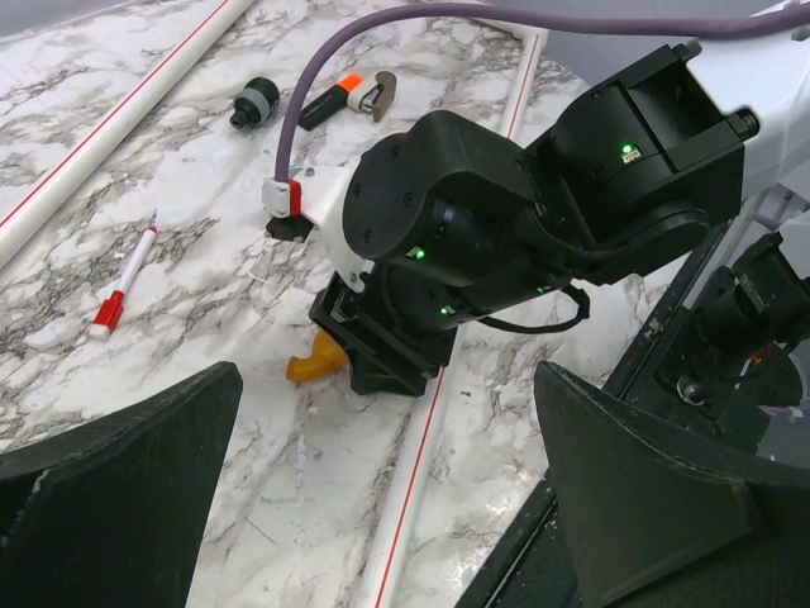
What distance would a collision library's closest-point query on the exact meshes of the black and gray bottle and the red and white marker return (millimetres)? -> 143 millimeters.
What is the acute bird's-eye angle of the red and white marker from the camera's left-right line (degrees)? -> 79°.
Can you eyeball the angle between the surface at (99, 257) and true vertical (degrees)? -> 90°.
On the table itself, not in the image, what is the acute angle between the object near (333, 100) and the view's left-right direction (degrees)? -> 56°.
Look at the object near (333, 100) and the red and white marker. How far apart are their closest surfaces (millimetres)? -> 199 millimeters.
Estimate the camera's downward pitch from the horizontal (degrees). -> 58°.
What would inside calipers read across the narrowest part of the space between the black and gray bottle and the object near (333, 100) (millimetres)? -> 25 millimeters.
